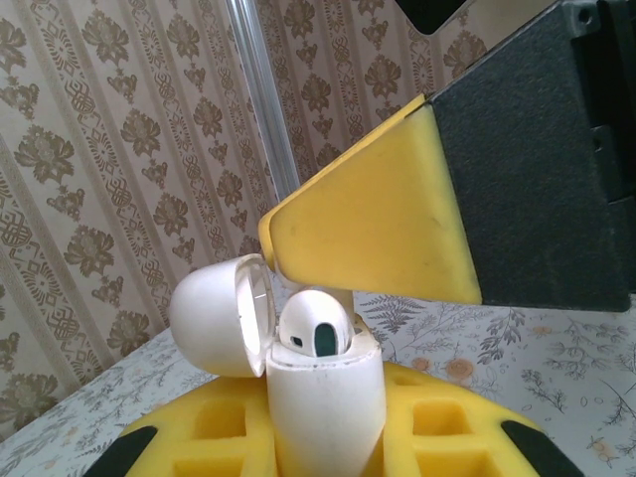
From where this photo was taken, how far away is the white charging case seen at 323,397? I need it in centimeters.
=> I'd estimate 6.0 centimeters.
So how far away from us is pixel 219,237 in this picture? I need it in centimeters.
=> 72.5 centimeters.
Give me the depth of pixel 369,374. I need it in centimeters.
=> Somewhere near 6.1 centimeters.
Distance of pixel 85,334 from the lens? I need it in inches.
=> Looks like 20.7 inches.
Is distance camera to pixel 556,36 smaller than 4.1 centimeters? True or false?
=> False
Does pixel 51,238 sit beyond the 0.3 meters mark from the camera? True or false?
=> True
